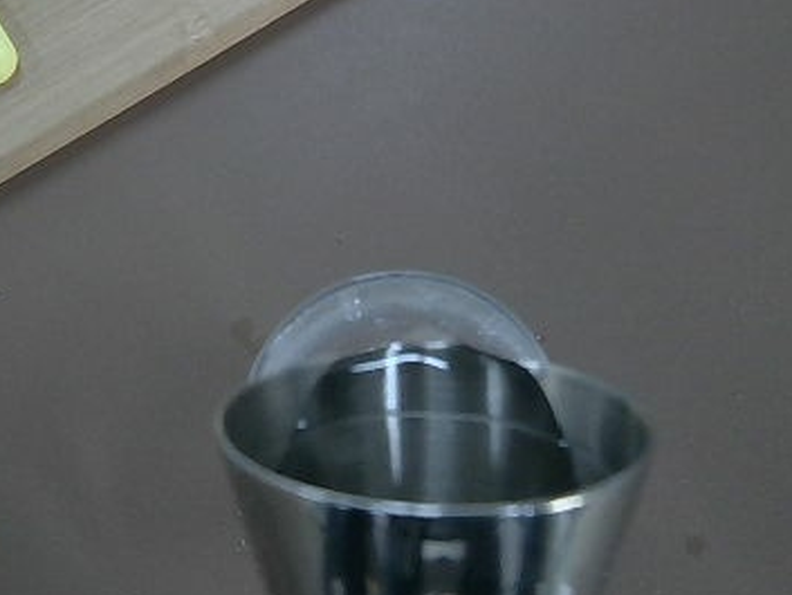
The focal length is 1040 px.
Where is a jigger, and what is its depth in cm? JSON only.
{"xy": [427, 533], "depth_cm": 19.0}
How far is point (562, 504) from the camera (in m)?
0.19
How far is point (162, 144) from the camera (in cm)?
44.0
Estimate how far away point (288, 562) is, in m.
0.21
